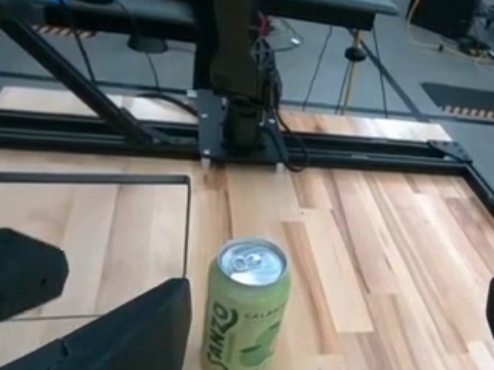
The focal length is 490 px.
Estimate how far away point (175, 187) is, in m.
0.64
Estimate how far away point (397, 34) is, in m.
4.52
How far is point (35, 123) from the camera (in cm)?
67.4
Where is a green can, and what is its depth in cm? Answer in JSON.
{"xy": [250, 267], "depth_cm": 37.1}
